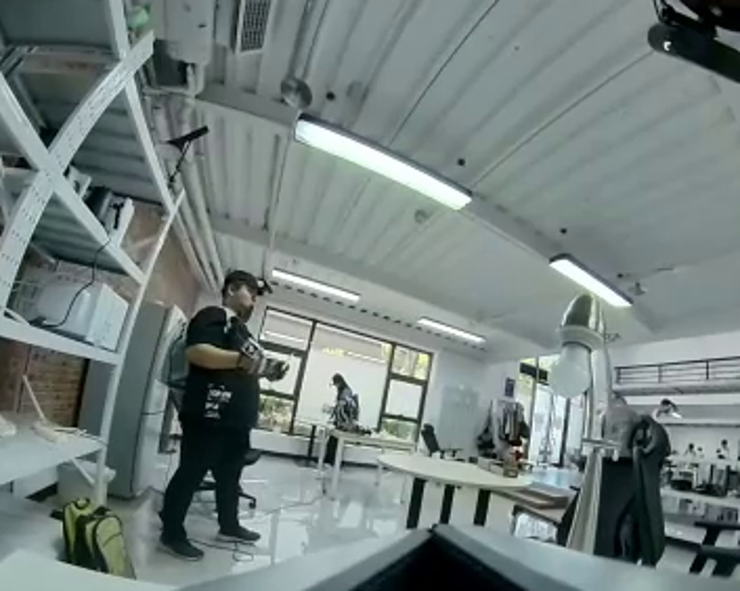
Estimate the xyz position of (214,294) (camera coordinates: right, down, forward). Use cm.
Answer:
(-246.1, -8.0, 500.6)

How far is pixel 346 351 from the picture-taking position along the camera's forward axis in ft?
16.596

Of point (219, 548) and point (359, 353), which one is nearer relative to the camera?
point (219, 548)

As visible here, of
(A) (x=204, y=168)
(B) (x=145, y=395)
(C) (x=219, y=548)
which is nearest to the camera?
(C) (x=219, y=548)

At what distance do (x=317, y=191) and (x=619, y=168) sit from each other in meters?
2.644

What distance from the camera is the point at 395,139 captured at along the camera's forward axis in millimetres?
2416

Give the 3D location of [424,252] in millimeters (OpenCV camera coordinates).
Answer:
(637, -524, 3791)

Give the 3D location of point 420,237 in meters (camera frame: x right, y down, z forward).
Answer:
(0.541, -0.647, 3.520)

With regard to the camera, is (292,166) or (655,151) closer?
(655,151)

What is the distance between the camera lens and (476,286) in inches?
163.73

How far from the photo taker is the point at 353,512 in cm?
271.7

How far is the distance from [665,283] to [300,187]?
409.4 cm

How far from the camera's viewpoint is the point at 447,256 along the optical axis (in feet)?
12.231

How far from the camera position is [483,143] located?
220.1 centimetres

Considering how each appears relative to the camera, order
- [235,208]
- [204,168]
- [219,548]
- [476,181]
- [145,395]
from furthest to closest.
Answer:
[235,208] > [204,168] > [476,181] > [145,395] > [219,548]

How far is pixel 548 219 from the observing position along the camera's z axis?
2.635m

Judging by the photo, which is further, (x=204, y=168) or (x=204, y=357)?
(x=204, y=168)

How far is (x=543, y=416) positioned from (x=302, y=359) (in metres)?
4.064

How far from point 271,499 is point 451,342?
139.64 inches

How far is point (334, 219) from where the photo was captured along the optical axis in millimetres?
3597

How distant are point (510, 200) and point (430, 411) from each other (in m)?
3.308

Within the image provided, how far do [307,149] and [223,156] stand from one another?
33.76 inches

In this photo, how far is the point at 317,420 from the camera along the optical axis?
4694mm
